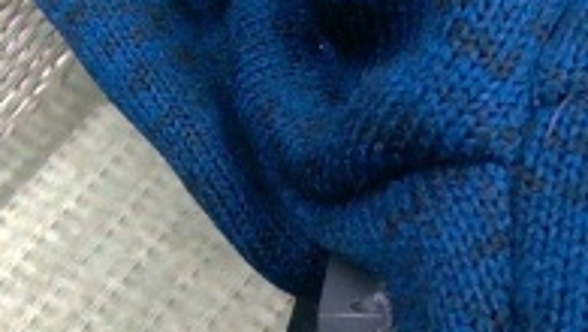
In camera coordinates, the surface at column 493, row 252 has a depth of 7 cm.
Of the two, the surface at column 40, row 70 and the surface at column 586, row 122, the one nearest the camera is the surface at column 586, row 122.
The surface at column 19, row 182 has a depth from the camera of 39 cm.
The camera's distance to the surface at column 453, row 270 comes out to 7 cm.
The direct distance between the surface at column 493, row 252 and the surface at column 125, row 179 works out to 33 cm.
The z-distance from the camera to the surface at column 125, row 179 is 38 cm.
